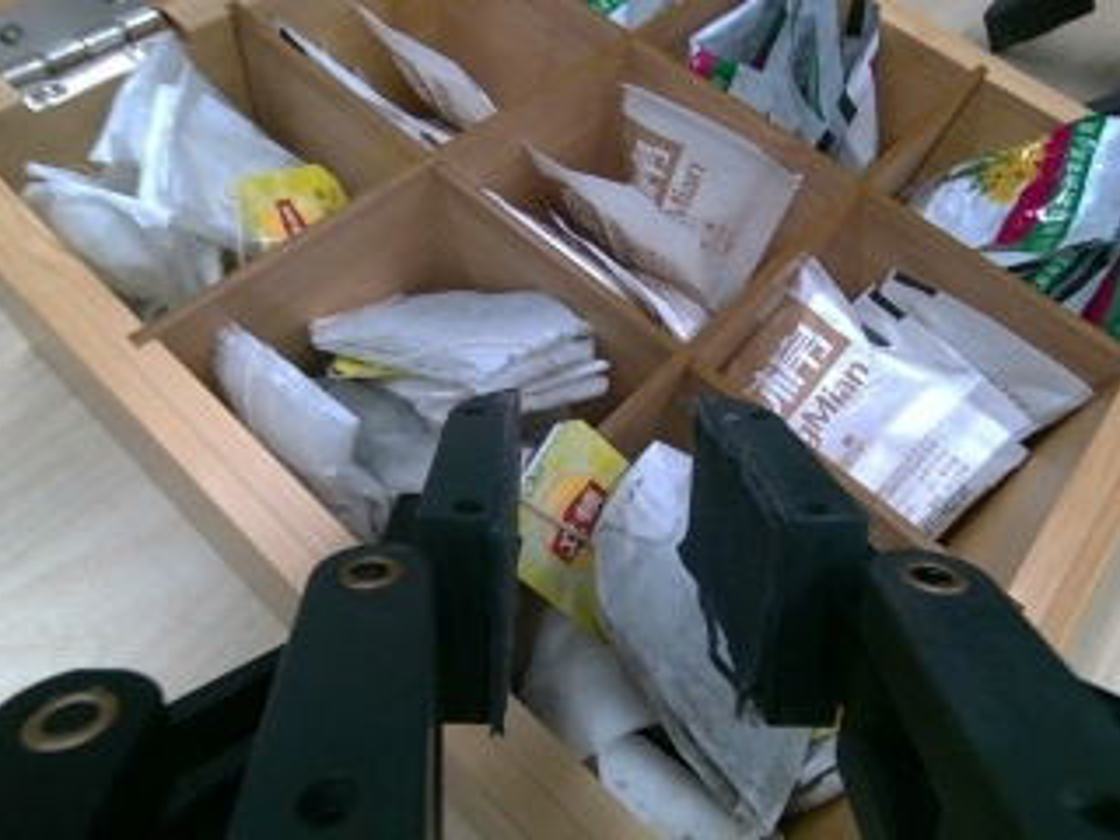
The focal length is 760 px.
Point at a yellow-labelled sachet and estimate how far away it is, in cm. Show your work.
Location: (575, 474)
Endpoints: (553, 602), (583, 426)
Apparent size = sqrt((583 - 553)^2 + (602 - 426)^2) = 179 px
Real size ≈ 3.0 cm
Depth = focal length * real size / apparent size = 760 * 3.0 / 179 = 12.7 cm
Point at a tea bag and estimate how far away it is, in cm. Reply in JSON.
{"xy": [295, 418], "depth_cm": 13.1}
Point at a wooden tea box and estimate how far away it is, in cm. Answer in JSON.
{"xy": [418, 236], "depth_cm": 17.3}
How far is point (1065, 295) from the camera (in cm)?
17.4
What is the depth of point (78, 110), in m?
0.166
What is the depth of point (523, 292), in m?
0.164
